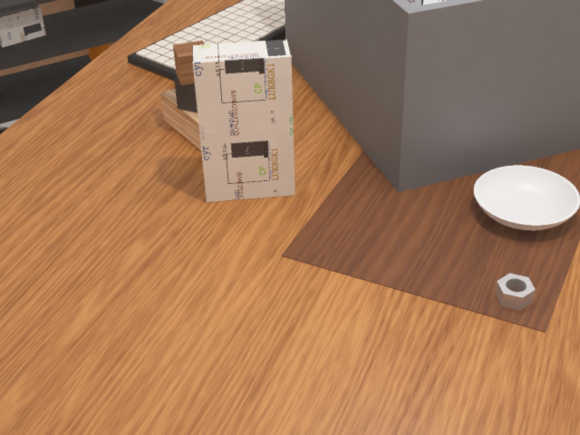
Along the camera's viewing axis, the bowl seen at (526, 197) is 40in out.
From where the picture was taken, the surface at (16, 153) is about 44in away.
In this image, the depth of the nut seen at (515, 292) is roughly 34in.
Looking at the surface at (219, 27) and the surface at (524, 205), the camera sits closer to the surface at (524, 205).
